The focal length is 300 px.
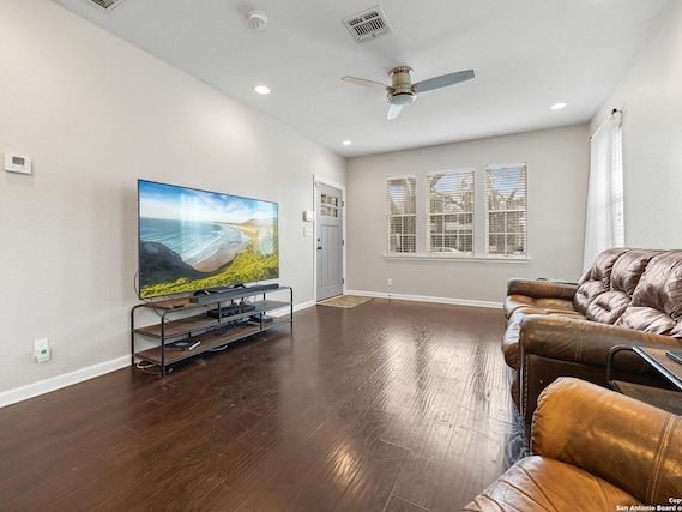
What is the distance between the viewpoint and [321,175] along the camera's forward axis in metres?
5.38

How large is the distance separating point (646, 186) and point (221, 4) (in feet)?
12.4

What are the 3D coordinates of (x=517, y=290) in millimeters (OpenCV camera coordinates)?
(1881, 373, 3271)

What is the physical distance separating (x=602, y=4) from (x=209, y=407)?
13.0 feet

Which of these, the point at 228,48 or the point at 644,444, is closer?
the point at 644,444

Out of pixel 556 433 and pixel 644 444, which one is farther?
pixel 556 433

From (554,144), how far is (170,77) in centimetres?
522

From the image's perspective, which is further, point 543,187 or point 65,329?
point 543,187

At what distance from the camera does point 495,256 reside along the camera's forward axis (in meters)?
5.10

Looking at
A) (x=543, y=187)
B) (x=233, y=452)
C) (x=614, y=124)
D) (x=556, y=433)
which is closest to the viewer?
(x=556, y=433)

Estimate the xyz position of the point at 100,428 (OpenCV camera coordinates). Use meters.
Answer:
(-1.40, 1.00, 1.72)

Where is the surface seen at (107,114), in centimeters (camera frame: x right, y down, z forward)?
(-194, -117, 245)

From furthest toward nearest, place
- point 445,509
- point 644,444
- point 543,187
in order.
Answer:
point 543,187, point 445,509, point 644,444

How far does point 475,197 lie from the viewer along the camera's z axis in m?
5.21

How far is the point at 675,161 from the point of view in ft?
7.43

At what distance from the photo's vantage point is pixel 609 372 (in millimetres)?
1308

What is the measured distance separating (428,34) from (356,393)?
2.90m

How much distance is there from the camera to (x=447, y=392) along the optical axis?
85.0 inches

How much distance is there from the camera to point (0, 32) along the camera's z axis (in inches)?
75.6

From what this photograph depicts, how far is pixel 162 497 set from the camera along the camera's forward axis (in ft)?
4.09

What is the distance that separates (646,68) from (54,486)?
4882mm

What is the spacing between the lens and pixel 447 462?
4.82ft

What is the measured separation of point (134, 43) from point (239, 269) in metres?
2.23
